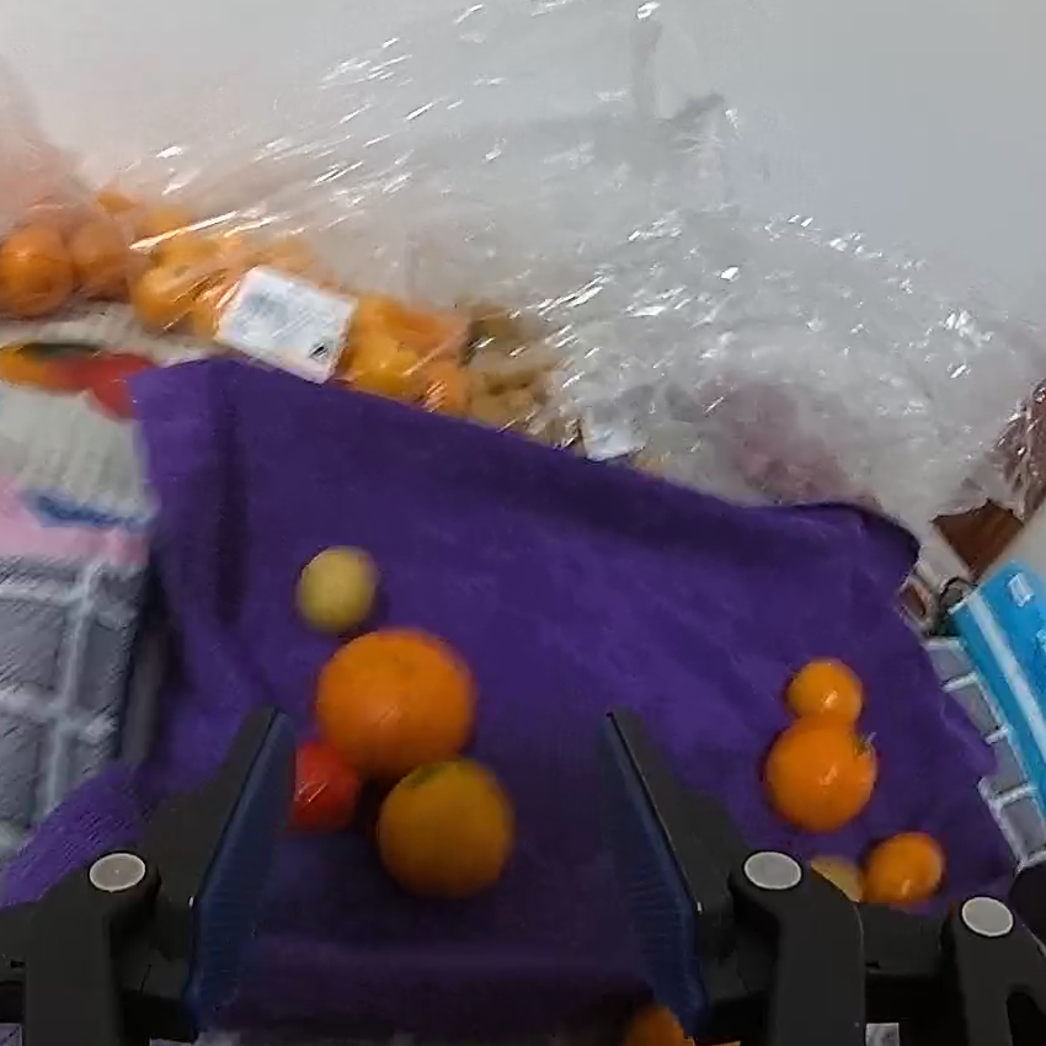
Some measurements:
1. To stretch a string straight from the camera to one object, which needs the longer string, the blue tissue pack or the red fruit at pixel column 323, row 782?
the blue tissue pack
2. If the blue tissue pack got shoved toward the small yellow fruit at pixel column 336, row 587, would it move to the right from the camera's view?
no
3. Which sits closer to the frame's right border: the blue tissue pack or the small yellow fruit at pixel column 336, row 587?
the blue tissue pack
